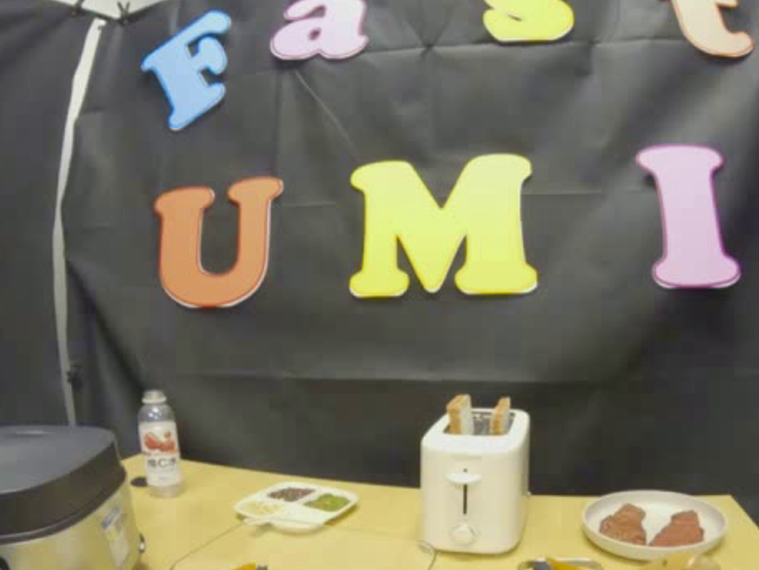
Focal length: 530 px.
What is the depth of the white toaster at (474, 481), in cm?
66.5
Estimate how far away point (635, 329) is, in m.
0.88
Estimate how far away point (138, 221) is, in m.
1.14
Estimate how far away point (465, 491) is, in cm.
63.3
